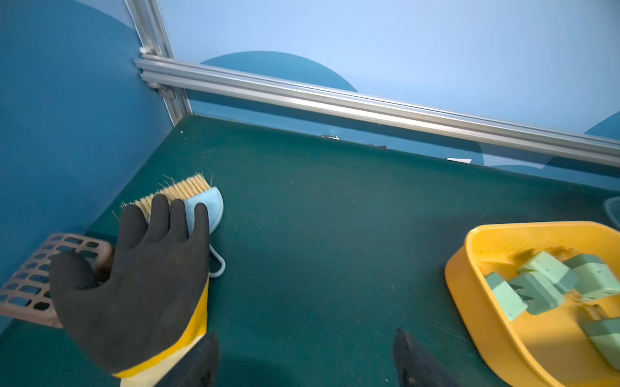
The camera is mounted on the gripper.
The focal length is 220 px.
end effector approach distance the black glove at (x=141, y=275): 0.09 m
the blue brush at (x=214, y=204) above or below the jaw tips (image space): above
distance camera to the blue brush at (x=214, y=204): 0.30 m
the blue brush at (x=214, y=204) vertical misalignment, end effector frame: down 0.05 m
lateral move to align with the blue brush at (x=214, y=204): left 0.13 m
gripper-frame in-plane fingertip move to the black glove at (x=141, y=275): left 0.16 m, then down 0.06 m
